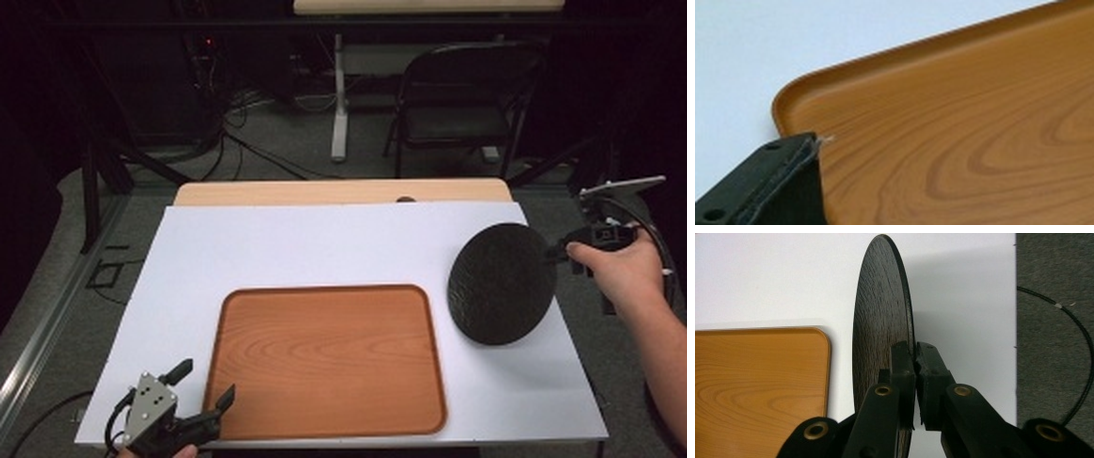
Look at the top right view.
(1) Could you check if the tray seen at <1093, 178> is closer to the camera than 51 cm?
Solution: Yes
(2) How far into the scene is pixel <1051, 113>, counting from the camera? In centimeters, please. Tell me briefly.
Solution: The camera is separated from pixel <1051, 113> by 24.9 cm.
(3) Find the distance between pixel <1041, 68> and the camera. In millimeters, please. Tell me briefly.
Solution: The estimated depth of pixel <1041, 68> from the camera is 288 mm.
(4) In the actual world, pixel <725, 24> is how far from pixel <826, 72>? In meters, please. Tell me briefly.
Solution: The estimated distance from pixel <826, 72> to pixel <725, 24> is 0.145 m.
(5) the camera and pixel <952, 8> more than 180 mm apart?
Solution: Yes
